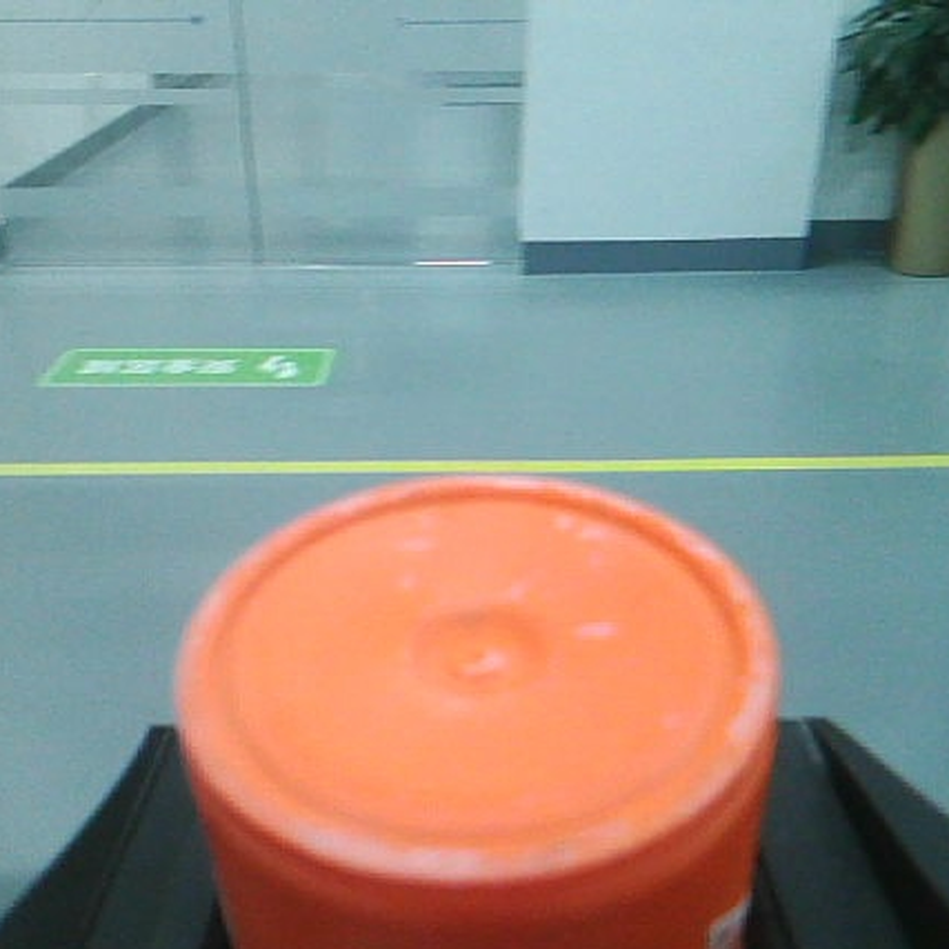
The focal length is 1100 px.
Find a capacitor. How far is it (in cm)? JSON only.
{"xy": [476, 667], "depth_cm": 8.3}
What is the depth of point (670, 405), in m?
2.66
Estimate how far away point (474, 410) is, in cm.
264.7
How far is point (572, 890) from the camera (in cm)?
7.2
